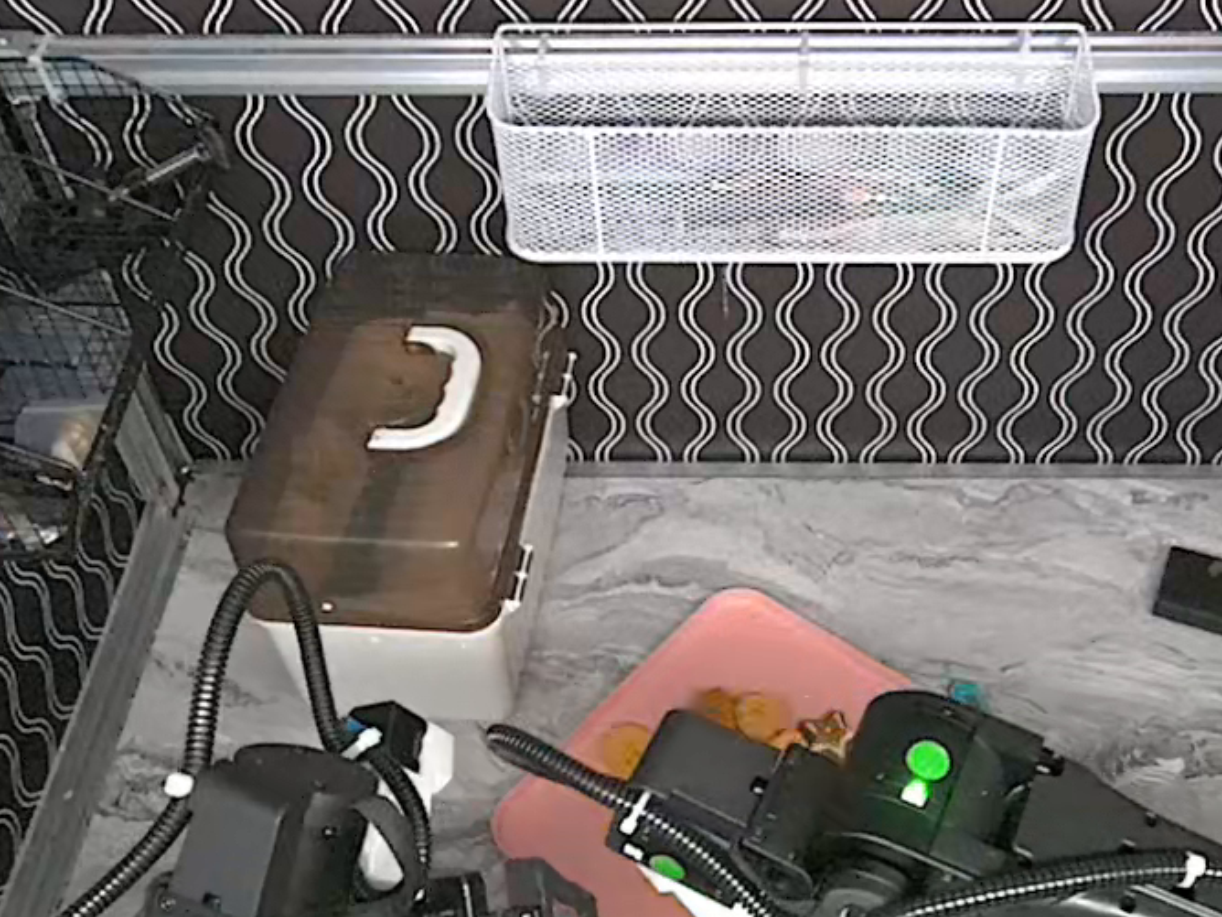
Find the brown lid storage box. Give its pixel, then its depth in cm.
(407, 449), 96.3 cm
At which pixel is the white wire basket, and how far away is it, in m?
(725, 129), 0.608 m
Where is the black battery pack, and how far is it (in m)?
(1211, 593), 1.120 m
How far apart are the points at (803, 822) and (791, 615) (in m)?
0.61
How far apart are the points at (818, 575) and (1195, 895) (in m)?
0.72
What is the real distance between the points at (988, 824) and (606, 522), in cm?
77.5
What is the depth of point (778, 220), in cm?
91.5
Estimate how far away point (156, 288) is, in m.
1.13
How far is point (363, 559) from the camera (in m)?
1.01
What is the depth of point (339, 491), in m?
1.06
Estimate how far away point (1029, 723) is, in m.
1.06
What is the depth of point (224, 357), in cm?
117.5
